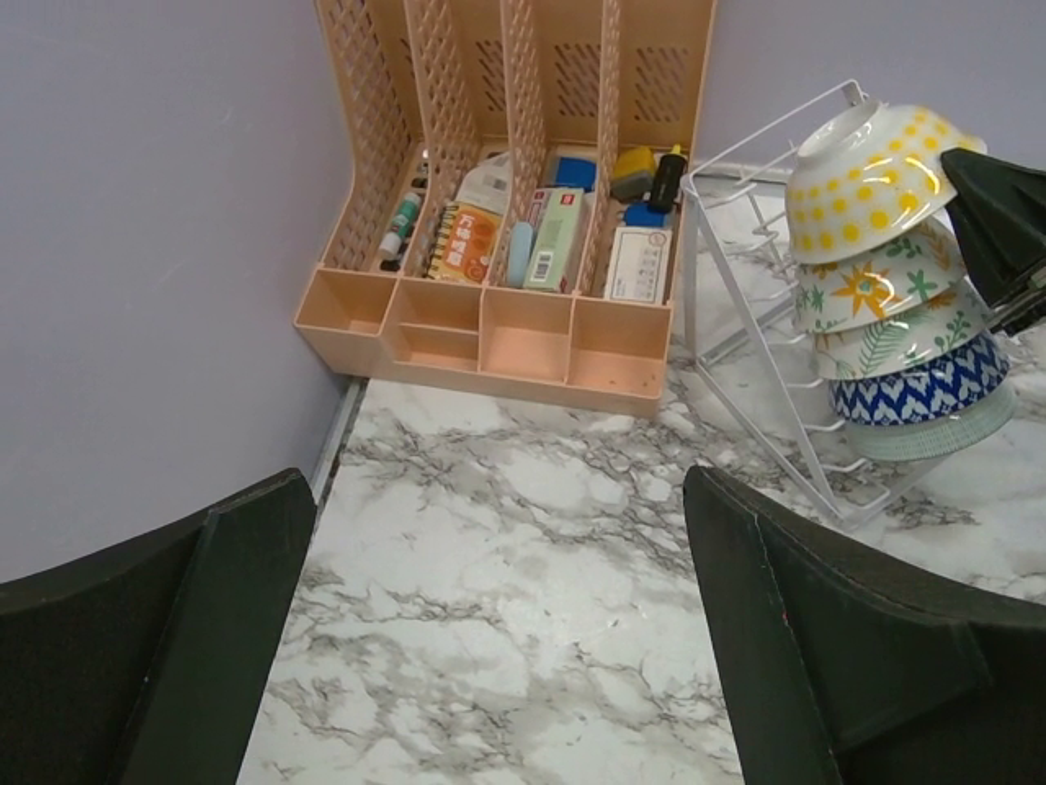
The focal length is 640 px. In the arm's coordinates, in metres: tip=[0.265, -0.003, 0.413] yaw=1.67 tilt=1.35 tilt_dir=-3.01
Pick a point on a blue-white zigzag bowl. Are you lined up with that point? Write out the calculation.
Blue-white zigzag bowl: pixel (919, 385)
Spot straight below the gripper: (578, 657)
Error right in the picture ~ 0.236 m
Error up in the picture ~ 0.147 m
Picture right, in the arm's axes = (cos(yaw), sin(yaw)) = (cos(1.67), sin(1.67)) = (-0.099, 0.995)
Picture up, in the arm's axes = (-sin(yaw), cos(yaw)) = (-0.995, -0.099)
Move = error right * picture right + error up * picture up = 0.236 * (-0.099, 0.995) + 0.147 * (-0.995, -0.099) = (-0.170, 0.220) m
Goal = tip + move = (0.265, -0.003) + (-0.170, 0.220) = (0.095, 0.217) m
Length of the move = sqrt((-0.170)**2 + 0.220**2) = 0.278 m
Lined up (within 0.02 m)? 0.278 >= 0.02, so no
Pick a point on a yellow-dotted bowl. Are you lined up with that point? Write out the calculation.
Yellow-dotted bowl: pixel (868, 172)
Spot straight below the gripper: (578, 657)
Error right in the picture ~ 0.189 m
Error up in the picture ~ 0.234 m
Picture right, in the arm's axes = (cos(yaw), sin(yaw)) = (cos(1.67), sin(1.67)) = (-0.099, 0.995)
Picture up, in the arm's axes = (-sin(yaw), cos(yaw)) = (-0.995, -0.099)
Move = error right * picture right + error up * picture up = 0.189 * (-0.099, 0.995) + 0.234 * (-0.995, -0.099) = (-0.252, 0.165) m
Goal = tip + move = (0.265, -0.003) + (-0.252, 0.165) = (0.013, 0.162) m
Length of the move = sqrt((-0.252)**2 + 0.165**2) = 0.301 m
Lined up (within 0.02 m)? 0.301 >= 0.02, so no
